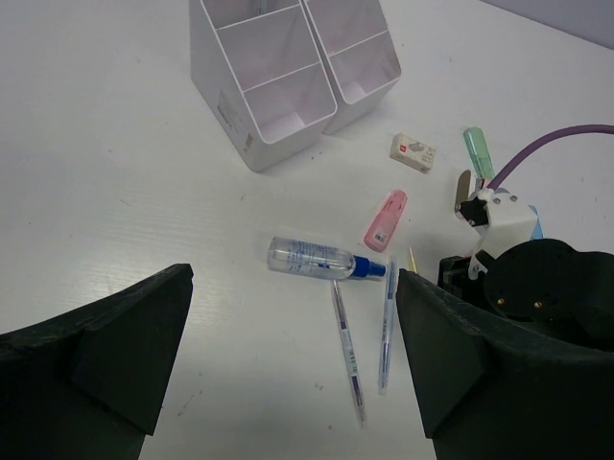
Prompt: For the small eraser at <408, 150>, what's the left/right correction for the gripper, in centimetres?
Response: right 13.1

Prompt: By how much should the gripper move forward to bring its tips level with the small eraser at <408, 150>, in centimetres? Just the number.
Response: 30.0

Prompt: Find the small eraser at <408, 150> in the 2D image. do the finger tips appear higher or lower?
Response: lower

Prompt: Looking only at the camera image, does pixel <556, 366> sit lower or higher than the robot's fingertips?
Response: lower

